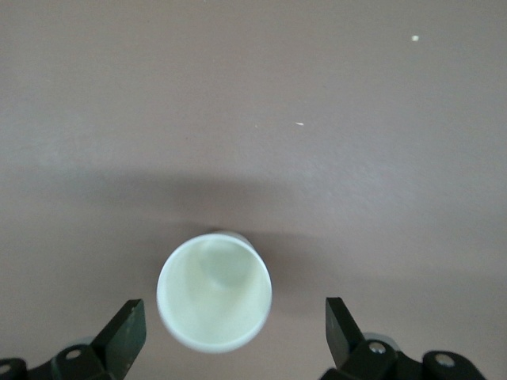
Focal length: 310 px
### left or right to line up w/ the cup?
left

